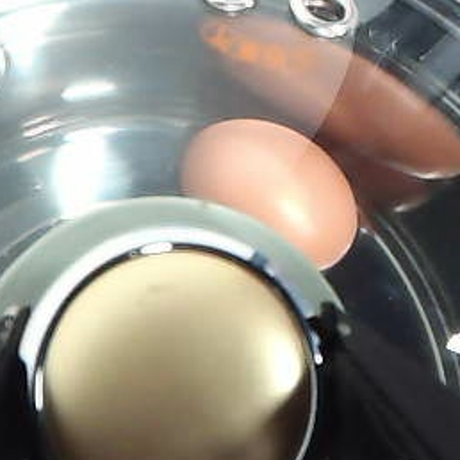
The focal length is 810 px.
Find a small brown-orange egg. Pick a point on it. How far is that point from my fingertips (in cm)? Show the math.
Where the fingertips would meet: at (173, 335), depth ≈ 13.3 cm
Small brown-orange egg: at (254, 166), depth ≈ 20.9 cm
Ahead = object depth − fingertip depth = 20.9 − 13.3 = 7.6 cm
Right of the fingertips ≈ 2.1 cm
Down from the fingertips ≈ -2.8 cm
Total distance = √(ahead² + right² + down²) = √(7.6² + 2.1² + (-2.8)²) = 8.4 cm
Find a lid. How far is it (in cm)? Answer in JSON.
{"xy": [36, 65], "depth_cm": 20.6}
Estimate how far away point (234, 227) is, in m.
0.135
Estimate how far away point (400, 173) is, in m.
0.214
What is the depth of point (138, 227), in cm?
12.6
